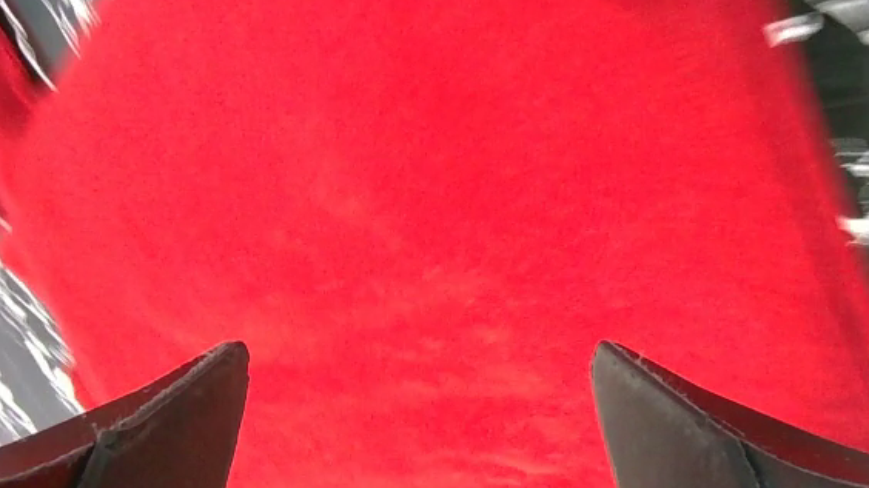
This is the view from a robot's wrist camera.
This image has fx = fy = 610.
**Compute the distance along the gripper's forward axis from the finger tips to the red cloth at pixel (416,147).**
about 14.8 centimetres

